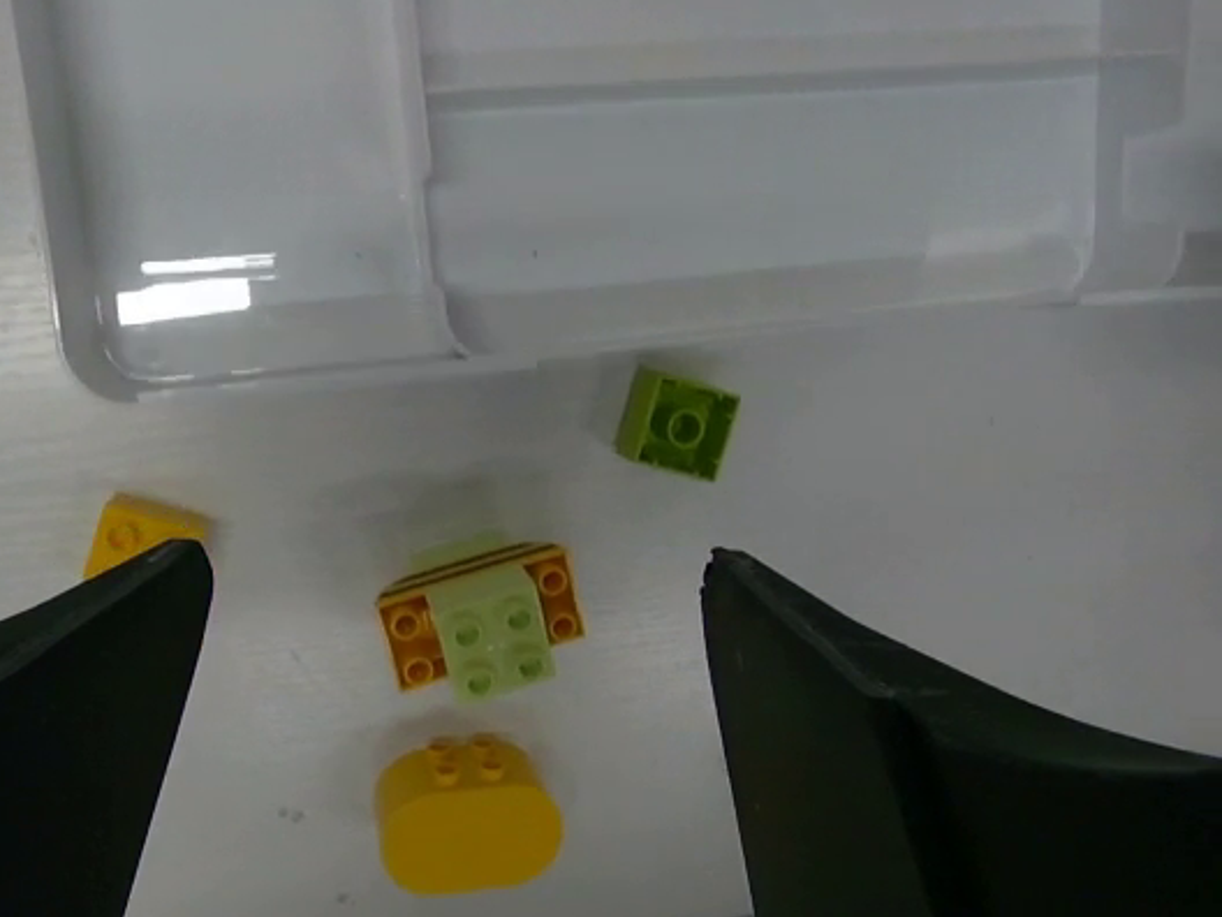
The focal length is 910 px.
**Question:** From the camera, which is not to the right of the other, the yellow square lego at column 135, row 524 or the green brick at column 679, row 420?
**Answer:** the yellow square lego

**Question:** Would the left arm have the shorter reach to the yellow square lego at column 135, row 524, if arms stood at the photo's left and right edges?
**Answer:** yes

